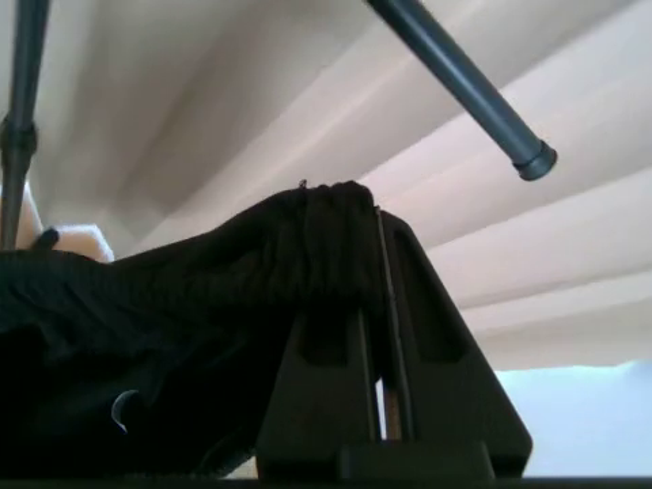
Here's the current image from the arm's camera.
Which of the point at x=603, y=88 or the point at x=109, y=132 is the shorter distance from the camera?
point at x=603, y=88
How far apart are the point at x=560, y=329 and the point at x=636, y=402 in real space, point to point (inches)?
6.7
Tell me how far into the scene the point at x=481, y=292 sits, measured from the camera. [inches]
32.8
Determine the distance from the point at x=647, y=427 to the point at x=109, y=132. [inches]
41.3
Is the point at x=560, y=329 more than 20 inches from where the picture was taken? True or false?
true
